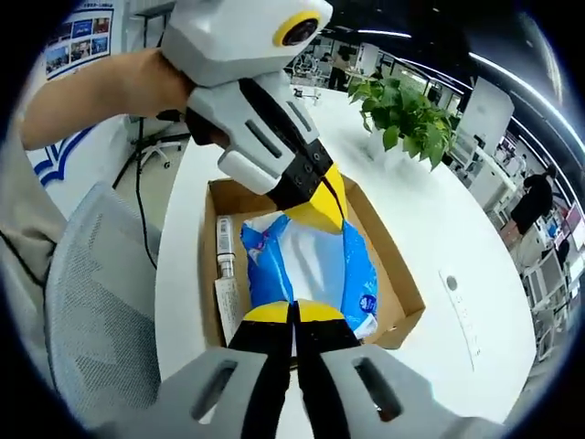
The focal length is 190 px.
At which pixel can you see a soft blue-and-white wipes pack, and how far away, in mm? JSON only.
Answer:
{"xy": [314, 264], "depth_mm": 139}

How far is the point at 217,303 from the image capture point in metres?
0.21

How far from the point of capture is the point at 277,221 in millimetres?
145

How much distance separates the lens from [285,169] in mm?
102

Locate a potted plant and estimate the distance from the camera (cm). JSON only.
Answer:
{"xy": [407, 114], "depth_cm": 41.7}

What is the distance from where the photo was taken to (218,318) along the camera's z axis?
19.0 cm

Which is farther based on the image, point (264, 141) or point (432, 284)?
point (432, 284)

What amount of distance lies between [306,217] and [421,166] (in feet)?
2.64

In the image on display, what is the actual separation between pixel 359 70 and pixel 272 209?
21.511ft

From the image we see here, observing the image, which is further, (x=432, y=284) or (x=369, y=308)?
(x=432, y=284)

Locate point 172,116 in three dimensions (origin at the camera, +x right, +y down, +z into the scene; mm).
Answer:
(-89, -73, 107)

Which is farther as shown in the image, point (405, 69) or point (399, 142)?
point (405, 69)

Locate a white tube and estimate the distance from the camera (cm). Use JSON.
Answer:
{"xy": [224, 248], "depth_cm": 28.8}

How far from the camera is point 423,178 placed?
606 mm

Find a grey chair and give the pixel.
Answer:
[91,302]

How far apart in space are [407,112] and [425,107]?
6.2cm

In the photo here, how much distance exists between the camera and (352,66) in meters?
4.51

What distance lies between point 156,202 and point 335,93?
5.703ft

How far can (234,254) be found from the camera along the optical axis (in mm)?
289

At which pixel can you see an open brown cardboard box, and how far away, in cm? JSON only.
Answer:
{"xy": [388, 251], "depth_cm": 32.2}

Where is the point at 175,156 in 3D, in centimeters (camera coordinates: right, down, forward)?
(-126.9, -63.7, 172.1)

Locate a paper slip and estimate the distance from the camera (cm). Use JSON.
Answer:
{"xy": [229, 306], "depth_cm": 20.0}

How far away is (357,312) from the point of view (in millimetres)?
120
